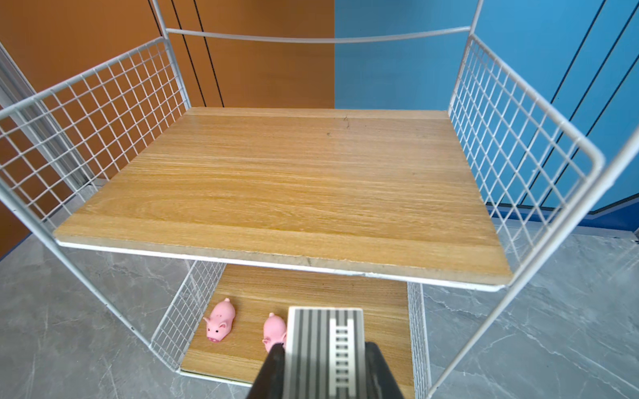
(1) How long would a straight line from the green truck at (324, 381) to the surface at (352, 394) be (millimeters)? Leave out the unit.
Solution: 9
(2) how far away is the surface at (253, 104) from the camera in this shot
(Unit: millimeters) Leave out the unit.
Solution: 484
(3) the depth at the surface at (352, 394) (millimeters)? Leave out the unit.
Solution: 79
(4) Range to the green truck at (324, 381) (millimeters)? Leave out the unit.
Solution: 81
(5) How far away does the surface at (416, 210) sit from the point where this was shot (millimeters)? Leave out the unit.
Solution: 180
